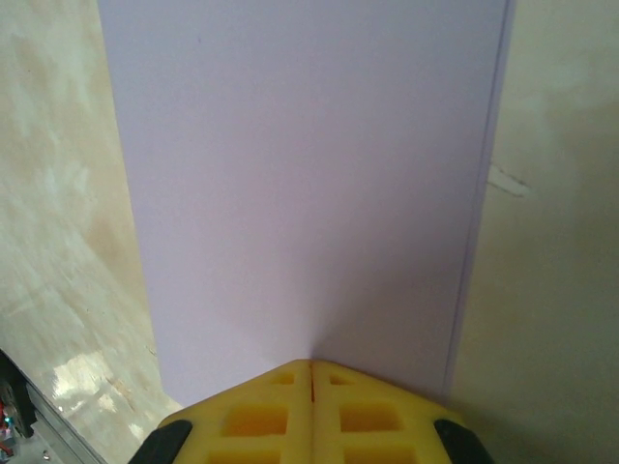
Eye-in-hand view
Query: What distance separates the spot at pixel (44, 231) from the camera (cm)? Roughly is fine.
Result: 18 cm
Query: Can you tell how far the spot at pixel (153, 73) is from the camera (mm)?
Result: 96 mm
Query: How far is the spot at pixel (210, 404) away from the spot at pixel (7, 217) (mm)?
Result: 203 mm
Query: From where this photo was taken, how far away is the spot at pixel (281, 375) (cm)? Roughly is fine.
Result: 8 cm
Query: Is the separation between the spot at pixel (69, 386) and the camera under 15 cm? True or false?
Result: False
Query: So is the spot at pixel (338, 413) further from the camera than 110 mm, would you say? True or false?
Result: False
